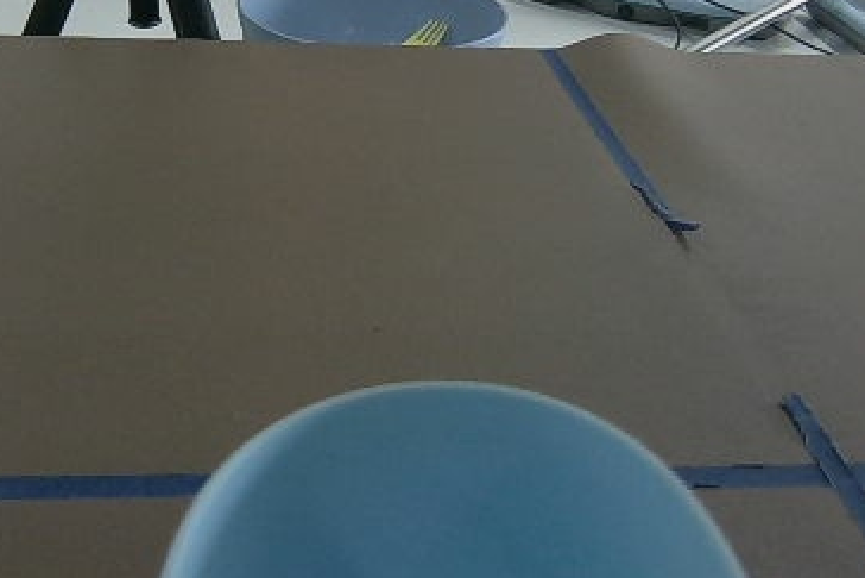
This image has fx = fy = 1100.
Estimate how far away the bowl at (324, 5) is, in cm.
80.8
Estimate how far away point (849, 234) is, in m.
0.509
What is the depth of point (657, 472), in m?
0.199
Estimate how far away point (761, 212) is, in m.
0.524
